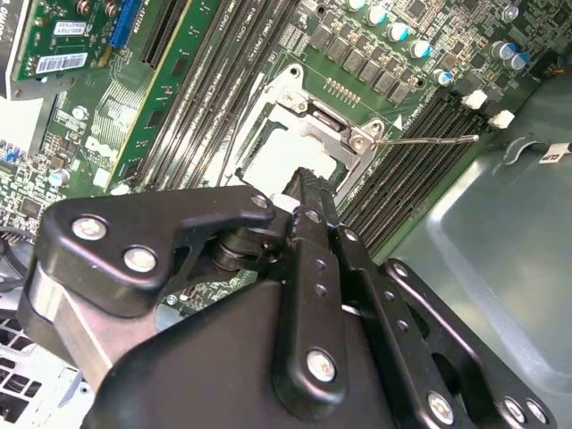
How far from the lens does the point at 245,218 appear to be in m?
0.102

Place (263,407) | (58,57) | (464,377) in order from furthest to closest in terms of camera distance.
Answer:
(58,57), (464,377), (263,407)

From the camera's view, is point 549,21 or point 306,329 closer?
point 306,329

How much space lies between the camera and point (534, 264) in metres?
0.152

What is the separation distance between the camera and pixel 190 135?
205 mm

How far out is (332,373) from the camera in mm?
62

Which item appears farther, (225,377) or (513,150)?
(513,150)

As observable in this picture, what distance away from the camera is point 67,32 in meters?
0.138

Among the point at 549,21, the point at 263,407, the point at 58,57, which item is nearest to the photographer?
the point at 263,407

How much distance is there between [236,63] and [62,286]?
0.507 feet

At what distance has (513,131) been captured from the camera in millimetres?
198

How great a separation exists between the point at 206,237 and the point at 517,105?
19.7cm

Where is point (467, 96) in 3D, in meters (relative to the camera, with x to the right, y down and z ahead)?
(0.096, -0.061, 0.184)

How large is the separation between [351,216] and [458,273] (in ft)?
0.236

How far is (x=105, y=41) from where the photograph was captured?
169 millimetres

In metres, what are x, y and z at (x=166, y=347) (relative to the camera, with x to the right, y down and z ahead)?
(-0.020, 0.023, 0.059)

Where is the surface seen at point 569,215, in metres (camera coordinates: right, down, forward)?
(0.121, 0.001, 0.149)

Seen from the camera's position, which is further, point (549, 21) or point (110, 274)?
point (549, 21)

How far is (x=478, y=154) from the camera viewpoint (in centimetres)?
21.2

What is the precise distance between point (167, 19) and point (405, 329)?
17.4 centimetres

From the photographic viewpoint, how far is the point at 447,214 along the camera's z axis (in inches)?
8.60

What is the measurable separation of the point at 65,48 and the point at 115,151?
0.076 meters

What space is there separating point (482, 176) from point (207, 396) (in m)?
0.207
